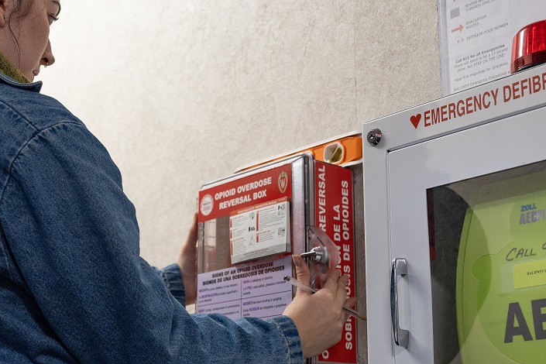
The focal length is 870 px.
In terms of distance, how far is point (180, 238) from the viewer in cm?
192

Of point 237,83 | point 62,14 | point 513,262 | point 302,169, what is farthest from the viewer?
point 62,14

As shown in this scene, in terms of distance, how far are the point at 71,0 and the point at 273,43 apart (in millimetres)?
982

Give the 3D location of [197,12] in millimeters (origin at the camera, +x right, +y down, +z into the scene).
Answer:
(-173, -392, 2003)

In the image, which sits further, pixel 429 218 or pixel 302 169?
pixel 302 169

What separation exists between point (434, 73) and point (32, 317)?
29.7 inches

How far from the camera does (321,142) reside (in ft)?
5.21

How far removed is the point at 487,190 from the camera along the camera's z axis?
1.03 meters

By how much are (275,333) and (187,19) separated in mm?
1091

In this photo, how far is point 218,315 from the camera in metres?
1.13

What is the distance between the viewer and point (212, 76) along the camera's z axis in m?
1.92

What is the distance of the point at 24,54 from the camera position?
4.08ft

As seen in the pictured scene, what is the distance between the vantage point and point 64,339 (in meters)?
1.00

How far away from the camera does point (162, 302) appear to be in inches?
40.1

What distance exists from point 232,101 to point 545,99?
0.98 metres

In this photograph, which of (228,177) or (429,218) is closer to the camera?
(429,218)

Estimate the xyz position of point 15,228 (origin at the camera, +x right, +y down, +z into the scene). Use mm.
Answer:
(-291, 53, 983)

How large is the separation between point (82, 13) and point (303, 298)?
4.88 feet

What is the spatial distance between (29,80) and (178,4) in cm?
87

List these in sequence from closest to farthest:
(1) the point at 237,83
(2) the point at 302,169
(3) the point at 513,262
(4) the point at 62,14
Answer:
(3) the point at 513,262 < (2) the point at 302,169 < (1) the point at 237,83 < (4) the point at 62,14

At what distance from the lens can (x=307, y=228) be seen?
53.0 inches

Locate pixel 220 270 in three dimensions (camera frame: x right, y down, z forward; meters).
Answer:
(-0.09, 0.15, 1.51)

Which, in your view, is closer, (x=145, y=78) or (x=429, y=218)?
(x=429, y=218)
